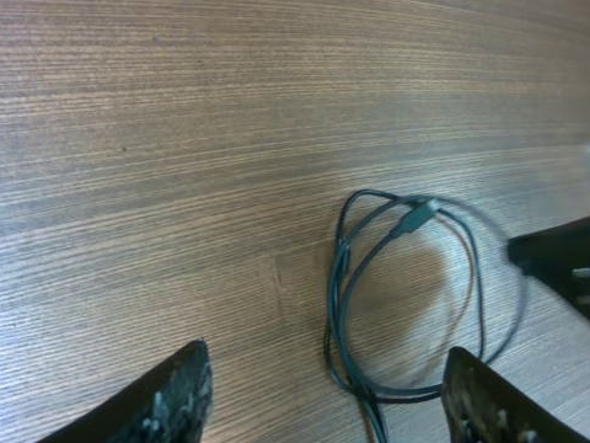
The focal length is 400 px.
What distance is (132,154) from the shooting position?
23.0cm

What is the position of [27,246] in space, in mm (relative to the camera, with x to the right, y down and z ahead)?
(-130, 12, 207)

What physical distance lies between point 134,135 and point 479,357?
29.2 cm

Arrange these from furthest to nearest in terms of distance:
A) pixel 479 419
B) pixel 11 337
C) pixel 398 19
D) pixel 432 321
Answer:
1. pixel 398 19
2. pixel 432 321
3. pixel 11 337
4. pixel 479 419

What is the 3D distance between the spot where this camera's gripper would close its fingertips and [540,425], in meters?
0.048

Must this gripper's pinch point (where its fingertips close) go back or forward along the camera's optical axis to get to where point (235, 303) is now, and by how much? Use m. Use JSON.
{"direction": "forward", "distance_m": 0.144}

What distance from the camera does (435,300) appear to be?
294 mm

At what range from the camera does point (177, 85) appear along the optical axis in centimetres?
24.4

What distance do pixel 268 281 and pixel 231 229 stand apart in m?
0.039

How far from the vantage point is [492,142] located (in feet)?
1.114

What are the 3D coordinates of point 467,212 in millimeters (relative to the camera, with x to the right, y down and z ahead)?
(143, -8, 318)

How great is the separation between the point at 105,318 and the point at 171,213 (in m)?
0.064

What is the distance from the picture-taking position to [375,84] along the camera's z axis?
0.982ft

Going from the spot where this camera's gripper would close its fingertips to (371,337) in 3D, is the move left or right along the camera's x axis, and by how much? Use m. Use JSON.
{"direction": "right", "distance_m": 0.045}

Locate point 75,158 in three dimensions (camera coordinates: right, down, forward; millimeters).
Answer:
(-114, -33, 219)

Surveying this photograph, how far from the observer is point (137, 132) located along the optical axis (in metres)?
0.232

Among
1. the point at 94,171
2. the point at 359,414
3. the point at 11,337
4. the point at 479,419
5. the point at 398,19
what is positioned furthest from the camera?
the point at 398,19

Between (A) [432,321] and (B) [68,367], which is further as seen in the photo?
(A) [432,321]

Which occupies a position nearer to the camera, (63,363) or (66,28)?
(63,363)

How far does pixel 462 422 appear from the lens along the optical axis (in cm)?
7.9

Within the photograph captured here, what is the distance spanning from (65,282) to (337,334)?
15.7 centimetres

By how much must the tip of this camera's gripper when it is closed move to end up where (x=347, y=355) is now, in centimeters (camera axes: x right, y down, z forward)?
(2.7, 5.4, 16.5)

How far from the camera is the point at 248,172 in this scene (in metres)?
0.253

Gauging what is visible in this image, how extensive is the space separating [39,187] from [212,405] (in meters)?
0.146

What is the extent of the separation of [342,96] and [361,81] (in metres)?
0.023

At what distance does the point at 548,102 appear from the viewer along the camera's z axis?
37.9 cm
